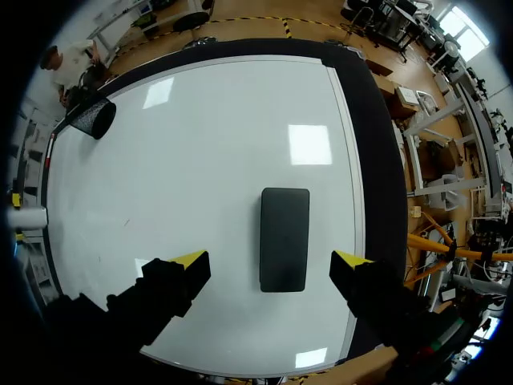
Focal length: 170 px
**Let's figure out how wide the eraser at x=284, y=237 is.**
4.7 cm

**What distance separates the eraser at x=284, y=237 from the camera?**
15.8 cm

